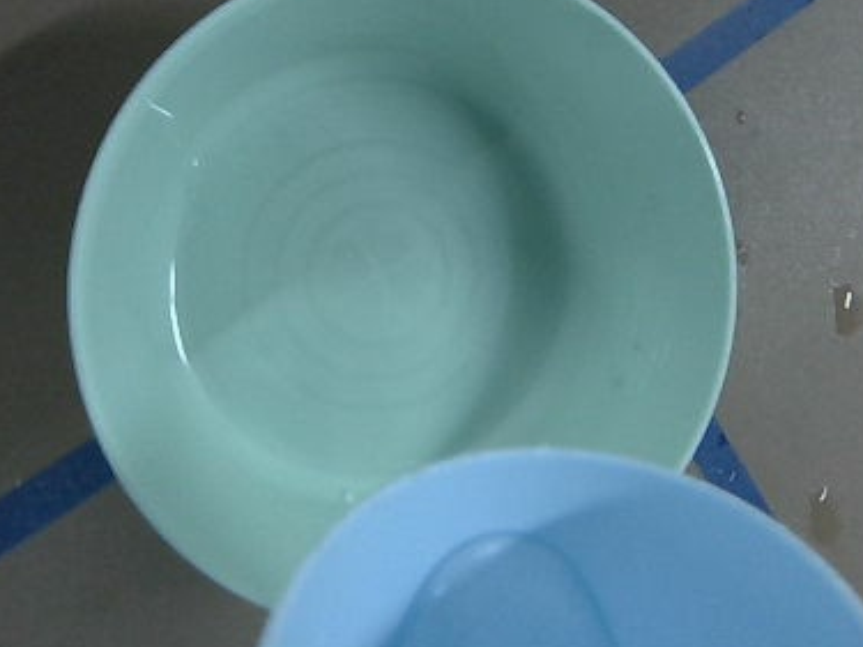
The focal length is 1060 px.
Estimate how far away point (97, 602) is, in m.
0.210
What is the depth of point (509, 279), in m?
0.228
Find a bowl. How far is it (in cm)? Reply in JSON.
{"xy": [403, 219], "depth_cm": 22.3}
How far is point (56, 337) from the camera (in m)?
0.209
